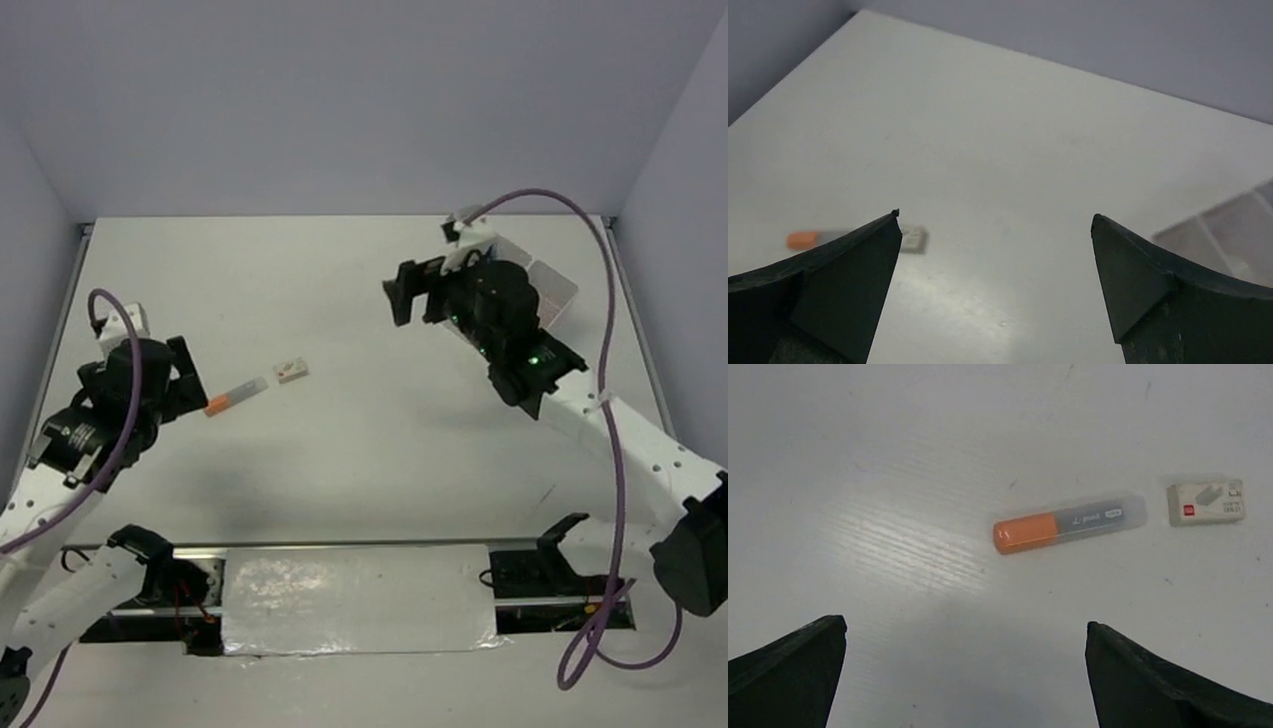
Q1. How far does the orange marker at (1069, 523) lie from the point of view of this shot?
A1. 329 millimetres

Q2. Relative to the gripper, how far over to the left or right is the orange marker at (1069, 523)?
A2. Right by 70 millimetres

